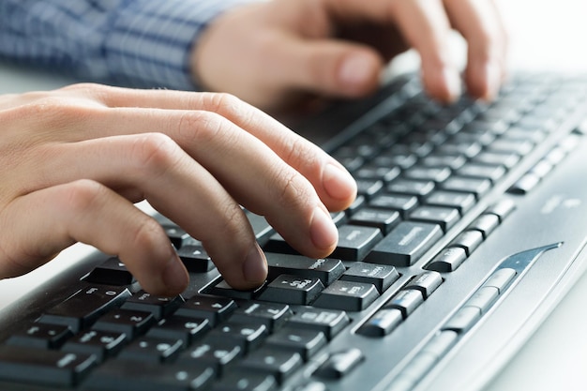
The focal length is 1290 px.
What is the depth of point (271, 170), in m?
0.470
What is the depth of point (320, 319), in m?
0.426
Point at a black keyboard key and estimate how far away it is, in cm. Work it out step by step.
Position in the image: (85, 306)
Opposite edges: (40, 322), (127, 290)
Span in pixels = sqrt((127 - 40)**2 + (322 - 290)**2) = 93 px
Actual span ~ 3.2 cm
Distance = focal length * actual span / span in pixels = 1290 * 3.2 / 93 = 44.4 cm
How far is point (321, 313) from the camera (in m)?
0.431
